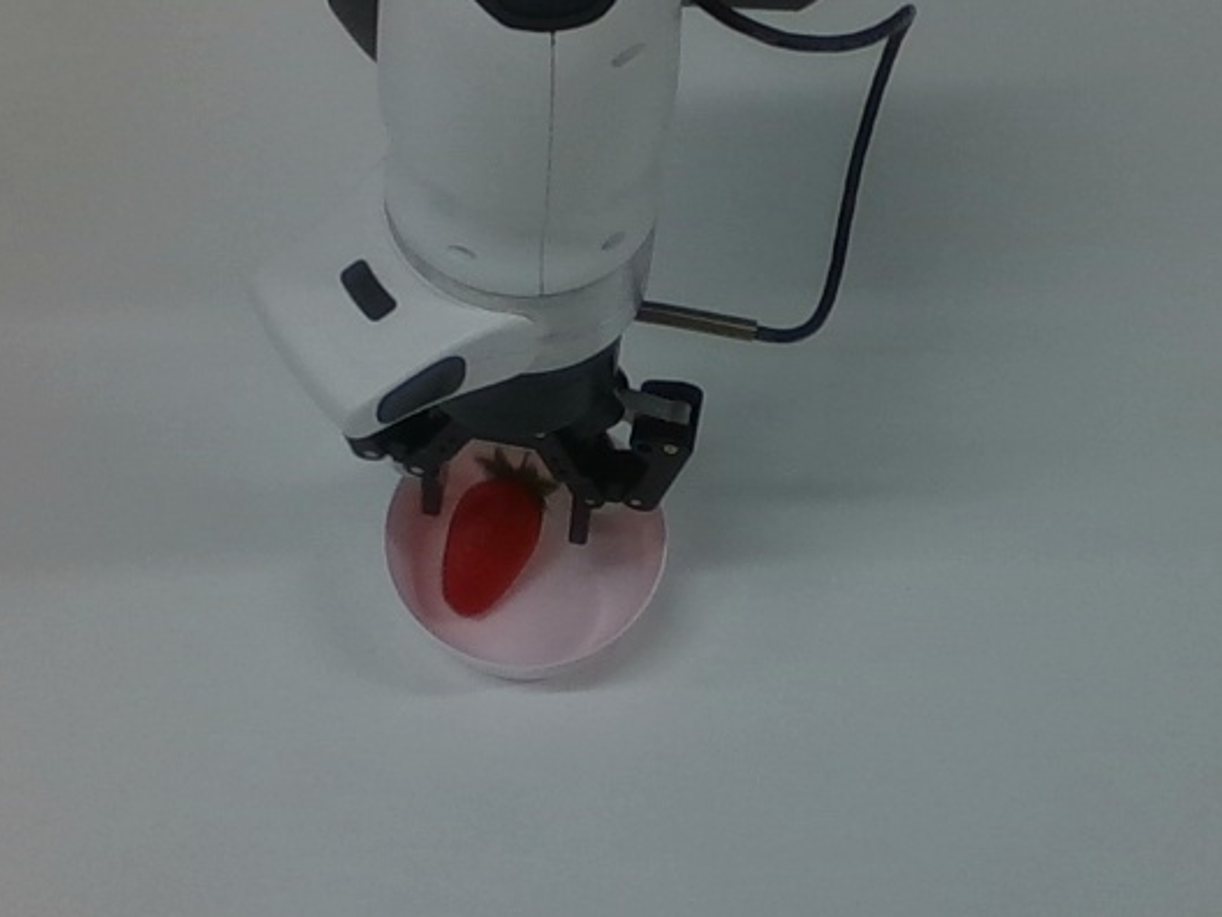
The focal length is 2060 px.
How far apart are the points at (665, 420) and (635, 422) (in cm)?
1.1
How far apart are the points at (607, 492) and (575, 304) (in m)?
0.180
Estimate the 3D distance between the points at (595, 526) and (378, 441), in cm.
10.0
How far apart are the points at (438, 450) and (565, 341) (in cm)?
13.7
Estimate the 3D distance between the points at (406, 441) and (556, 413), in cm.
11.3
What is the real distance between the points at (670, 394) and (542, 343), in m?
0.120
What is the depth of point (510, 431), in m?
0.717
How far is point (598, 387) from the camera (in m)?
0.716
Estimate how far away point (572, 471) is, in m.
0.776
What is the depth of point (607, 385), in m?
0.726
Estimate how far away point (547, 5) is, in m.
0.530
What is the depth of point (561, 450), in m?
0.762
